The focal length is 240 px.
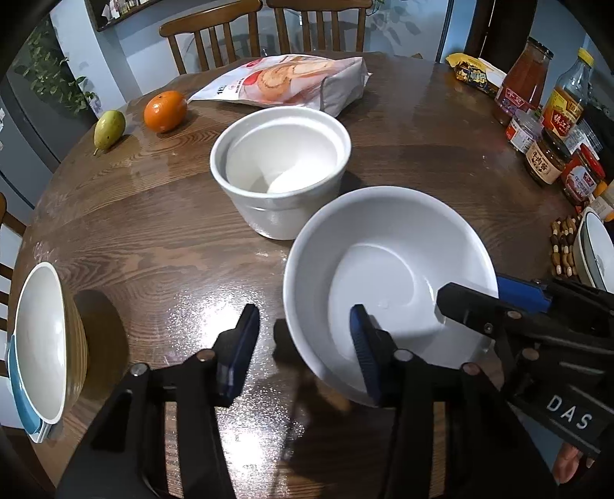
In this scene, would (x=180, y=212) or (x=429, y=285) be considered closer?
(x=429, y=285)

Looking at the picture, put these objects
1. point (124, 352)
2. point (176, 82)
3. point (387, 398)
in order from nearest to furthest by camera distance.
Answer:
1. point (387, 398)
2. point (124, 352)
3. point (176, 82)

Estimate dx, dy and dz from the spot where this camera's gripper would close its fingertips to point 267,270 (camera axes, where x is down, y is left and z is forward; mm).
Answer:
(-22, 28, 30)

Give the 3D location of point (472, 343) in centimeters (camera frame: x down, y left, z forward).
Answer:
(4.9, -8.7, 9.5)

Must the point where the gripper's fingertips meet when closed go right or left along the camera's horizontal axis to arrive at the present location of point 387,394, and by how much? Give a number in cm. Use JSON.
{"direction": "right", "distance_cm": 2.6}

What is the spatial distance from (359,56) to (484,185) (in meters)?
0.357

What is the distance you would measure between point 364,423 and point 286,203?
5.51 inches

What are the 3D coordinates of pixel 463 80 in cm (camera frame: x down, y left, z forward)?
(-34.9, -31.8, 30.5)

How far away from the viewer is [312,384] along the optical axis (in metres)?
0.128

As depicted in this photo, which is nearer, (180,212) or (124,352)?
(124,352)

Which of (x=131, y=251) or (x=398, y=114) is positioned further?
(x=398, y=114)

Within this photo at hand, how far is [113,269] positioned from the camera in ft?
0.536

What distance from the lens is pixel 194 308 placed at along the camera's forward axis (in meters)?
0.149

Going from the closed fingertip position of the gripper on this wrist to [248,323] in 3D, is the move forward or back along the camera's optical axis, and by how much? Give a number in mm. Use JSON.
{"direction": "back", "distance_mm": 34}

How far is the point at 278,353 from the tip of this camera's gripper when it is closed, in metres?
0.035

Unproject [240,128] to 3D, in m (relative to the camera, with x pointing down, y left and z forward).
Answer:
(-0.084, 0.046, 0.140)

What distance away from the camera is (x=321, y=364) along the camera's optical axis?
9.2 centimetres

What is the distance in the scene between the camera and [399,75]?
0.298 meters

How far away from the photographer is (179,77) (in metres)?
0.339

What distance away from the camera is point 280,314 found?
0.484ft

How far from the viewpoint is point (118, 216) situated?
18.9 centimetres

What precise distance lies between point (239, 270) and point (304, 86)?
0.176 m

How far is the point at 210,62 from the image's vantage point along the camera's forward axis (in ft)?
2.367

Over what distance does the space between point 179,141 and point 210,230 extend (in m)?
0.151

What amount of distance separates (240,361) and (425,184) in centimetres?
20.3

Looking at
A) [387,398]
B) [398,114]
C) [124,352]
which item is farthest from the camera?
[398,114]

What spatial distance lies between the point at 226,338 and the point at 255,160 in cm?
12.0
